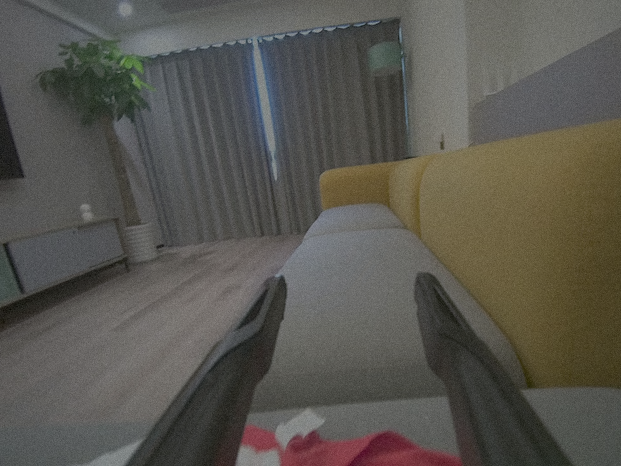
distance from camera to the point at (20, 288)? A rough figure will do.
Approximately 2.0 meters
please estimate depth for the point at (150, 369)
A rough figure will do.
Approximately 1.2 meters
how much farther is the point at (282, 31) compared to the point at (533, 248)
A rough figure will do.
Approximately 2.8 meters
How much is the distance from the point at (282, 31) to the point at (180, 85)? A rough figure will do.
Approximately 1.2 meters
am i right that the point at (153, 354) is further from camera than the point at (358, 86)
No
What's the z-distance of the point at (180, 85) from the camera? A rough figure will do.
Approximately 3.6 meters
